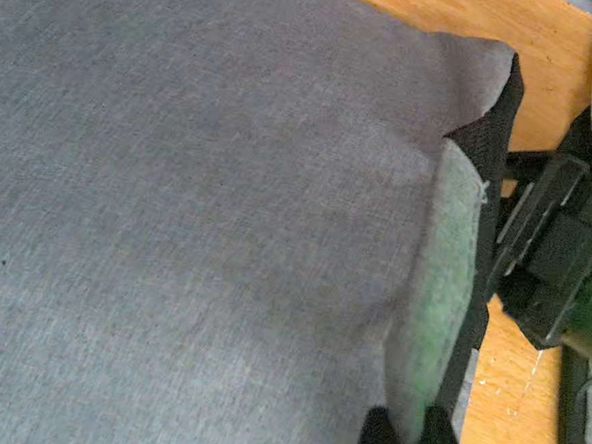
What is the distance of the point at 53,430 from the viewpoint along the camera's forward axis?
234 mm

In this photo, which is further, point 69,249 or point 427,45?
point 427,45

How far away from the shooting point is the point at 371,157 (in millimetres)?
270

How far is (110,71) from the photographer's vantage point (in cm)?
27.4

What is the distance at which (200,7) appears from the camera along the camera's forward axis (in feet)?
0.94

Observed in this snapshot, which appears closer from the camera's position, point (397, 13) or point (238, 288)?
point (238, 288)

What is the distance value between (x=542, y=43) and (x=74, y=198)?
0.36 metres

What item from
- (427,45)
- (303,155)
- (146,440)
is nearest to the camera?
(146,440)

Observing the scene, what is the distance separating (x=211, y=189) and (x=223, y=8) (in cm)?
11.1

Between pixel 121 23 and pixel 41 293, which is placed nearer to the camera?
pixel 41 293

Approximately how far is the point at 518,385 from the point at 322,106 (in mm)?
211

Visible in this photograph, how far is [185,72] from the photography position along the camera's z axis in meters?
0.28

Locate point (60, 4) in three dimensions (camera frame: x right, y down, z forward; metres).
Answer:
(-0.133, -0.120, 0.286)

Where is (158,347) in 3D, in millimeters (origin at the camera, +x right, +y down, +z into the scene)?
(-61, 54, 243)

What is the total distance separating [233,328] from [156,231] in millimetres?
61

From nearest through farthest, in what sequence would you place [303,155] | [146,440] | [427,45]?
[146,440]
[303,155]
[427,45]

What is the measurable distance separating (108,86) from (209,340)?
0.14 m

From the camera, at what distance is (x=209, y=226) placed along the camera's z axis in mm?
257

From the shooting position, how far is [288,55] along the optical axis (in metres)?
0.28

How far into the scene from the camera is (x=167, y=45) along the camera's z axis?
279 millimetres

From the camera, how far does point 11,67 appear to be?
0.893ft

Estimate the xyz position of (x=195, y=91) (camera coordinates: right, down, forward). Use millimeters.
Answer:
(-55, -72, 273)
